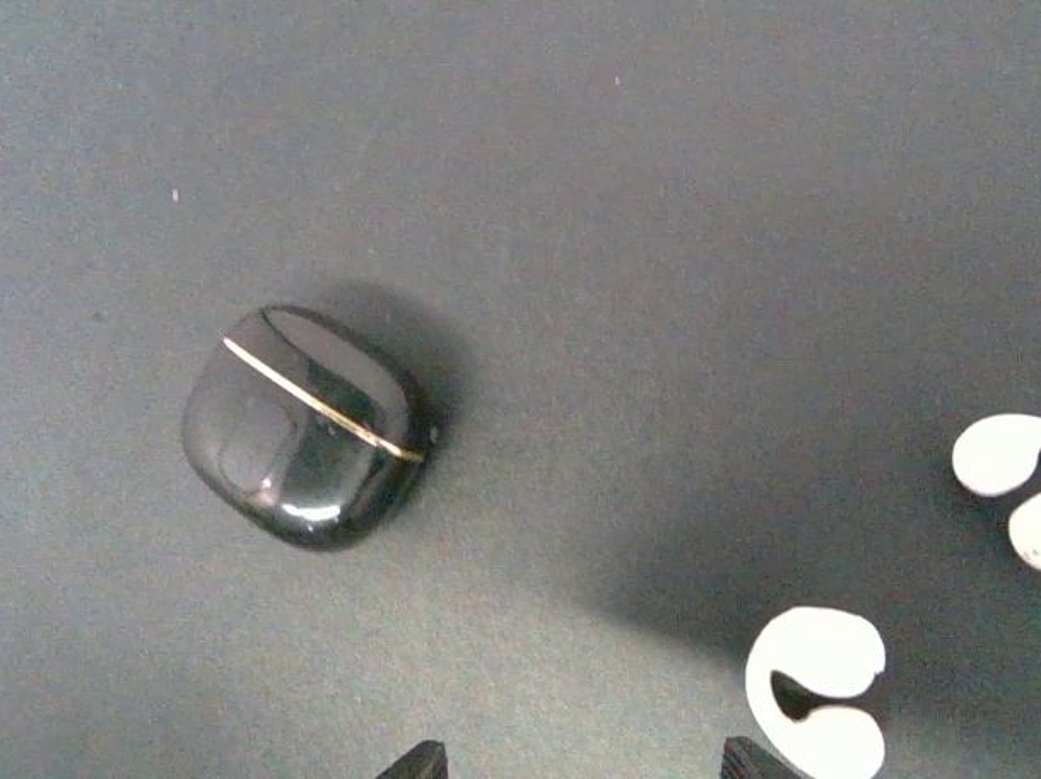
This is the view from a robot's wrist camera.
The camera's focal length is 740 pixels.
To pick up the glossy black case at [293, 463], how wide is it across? The estimated width of the glossy black case at [293, 463] is 5.1 centimeters.
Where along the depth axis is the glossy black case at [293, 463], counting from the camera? Looking through the camera, the glossy black case at [293, 463] is about 14.7 centimeters away.
